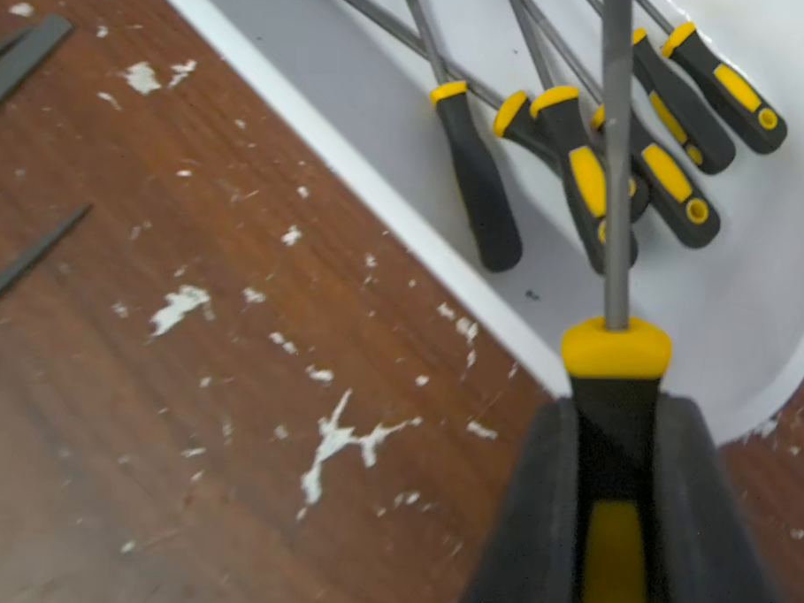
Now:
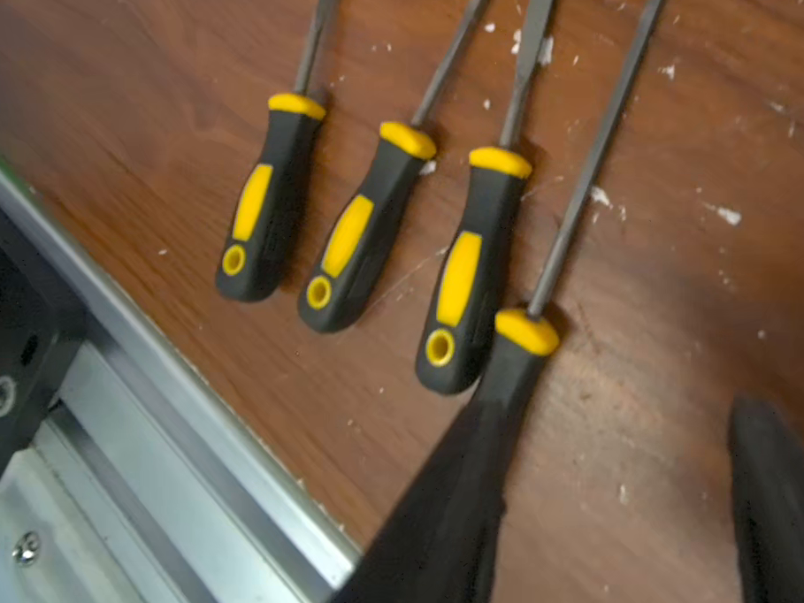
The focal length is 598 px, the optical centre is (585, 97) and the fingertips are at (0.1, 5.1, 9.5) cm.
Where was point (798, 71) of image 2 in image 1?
[106, 418]
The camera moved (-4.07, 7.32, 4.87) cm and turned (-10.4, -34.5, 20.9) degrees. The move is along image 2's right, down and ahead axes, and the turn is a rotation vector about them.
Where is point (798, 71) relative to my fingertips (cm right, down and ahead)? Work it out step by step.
Match in image 1: (106, 418)
Lens distortion: small, but non-square pixels can throw off triangulation
Estimated depth: about 15.9 cm
Right of the camera = (x - centre x) * depth / focal length = (798 - 585) * 15.9 / 598 = 5.7 cm
Down from the camera = (y - centre y) * depth / focal length = (71 - 97) * 15.9 / 598 = -0.7 cm
From the fingertips = (right, down, depth) - fingertips = (5.7, -0.7, 15.9) - (0.1, 5.1, 9.5) = (5.6, -5.8, 6.4) cm
Is that point where the fingertips would close? no
